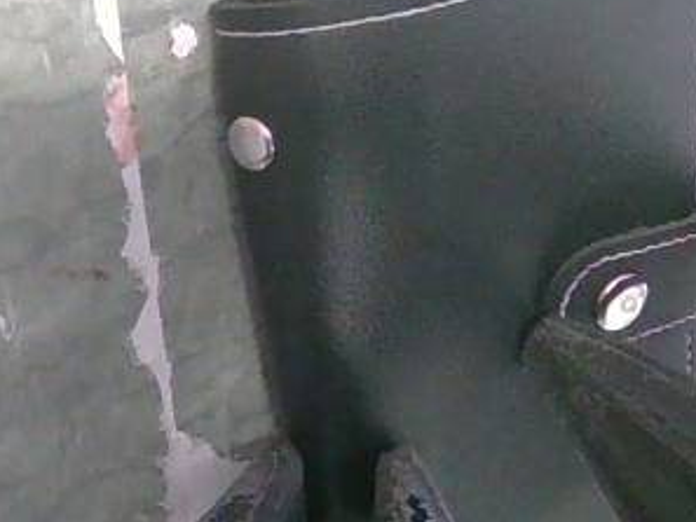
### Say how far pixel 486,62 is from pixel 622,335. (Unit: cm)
Best guess: 5.2 cm.

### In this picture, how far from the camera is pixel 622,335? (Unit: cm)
15.7 cm.

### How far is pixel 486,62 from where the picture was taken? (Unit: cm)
13.2 cm from the camera.

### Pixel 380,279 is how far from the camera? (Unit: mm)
Approximately 134 mm.

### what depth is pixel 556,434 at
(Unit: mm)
About 162 mm.

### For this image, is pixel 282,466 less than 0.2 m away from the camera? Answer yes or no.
yes

